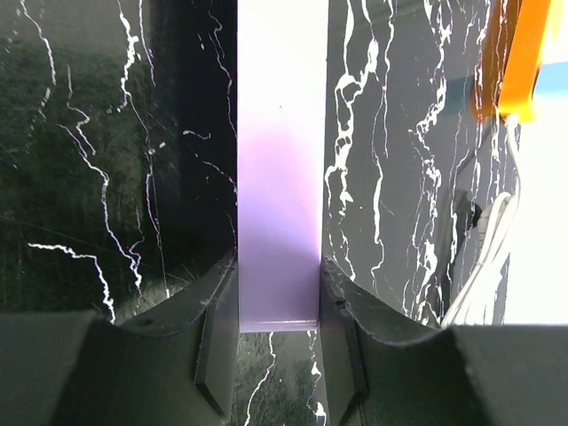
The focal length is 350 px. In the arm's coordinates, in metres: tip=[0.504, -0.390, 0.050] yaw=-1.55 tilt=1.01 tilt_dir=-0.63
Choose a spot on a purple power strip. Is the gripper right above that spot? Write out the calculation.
Purple power strip: at (282, 35)
Spot straight below the gripper: (236, 248)
Gap right in the picture: about -0.013 m, ignoring height (the point only appears right of the landing spot because of the viewpoint)
Gap up in the picture: about 0.084 m
Picture right, in the arm's axes = (cos(yaw), sin(yaw)) = (cos(-1.55), sin(-1.55)) = (0.021, -1.000)
Picture up, in the arm's axes = (-sin(yaw), cos(yaw)) = (1.000, 0.021)
Move = gap right * picture right + gap up * picture up = -0.013 * (0.021, -1.000) + 0.084 * (1.000, 0.021) = (0.084, 0.015) m
New position = tip + move = (0.504, -0.390) + (0.084, 0.015) = (0.588, -0.375) m
Distance to move = sqrt(0.084^2 + 0.015^2) = 0.085 m
Lined up (within 0.02 m)? 0.085 >= 0.02, so no
